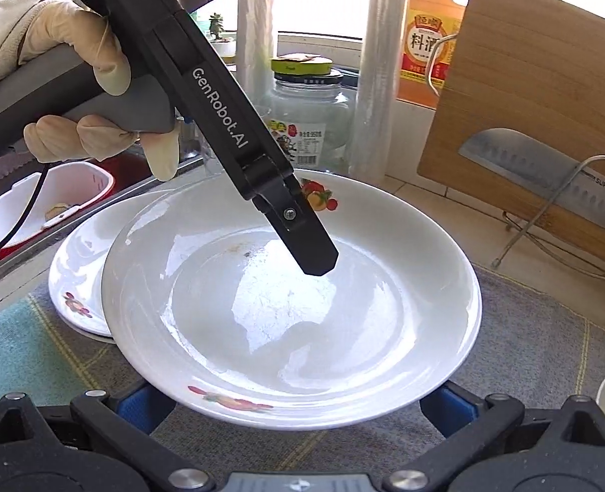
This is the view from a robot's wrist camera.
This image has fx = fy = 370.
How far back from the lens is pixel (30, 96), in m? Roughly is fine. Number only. 0.14
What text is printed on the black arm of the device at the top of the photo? GenRobot.AI
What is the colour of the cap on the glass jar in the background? The visible cap on the jar is yellow-green.
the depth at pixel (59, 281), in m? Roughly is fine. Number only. 0.24
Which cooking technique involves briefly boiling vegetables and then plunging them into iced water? Blanching
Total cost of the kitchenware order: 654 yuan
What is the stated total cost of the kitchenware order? The stated total cost of the kitchenware order is 654 yuan.
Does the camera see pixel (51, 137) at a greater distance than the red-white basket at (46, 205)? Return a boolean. False
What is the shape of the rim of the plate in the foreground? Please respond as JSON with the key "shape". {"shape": "round"}
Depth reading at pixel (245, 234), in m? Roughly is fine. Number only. 0.20
